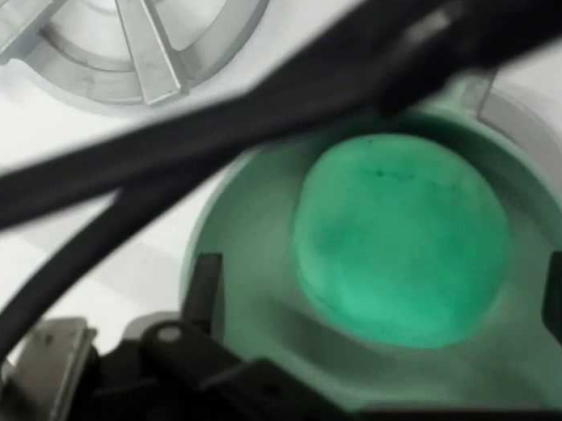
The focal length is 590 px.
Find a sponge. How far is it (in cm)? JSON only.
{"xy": [399, 235], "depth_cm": 15.3}
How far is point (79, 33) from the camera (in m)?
0.257
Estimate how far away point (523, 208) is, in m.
0.175
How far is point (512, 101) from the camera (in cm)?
22.7
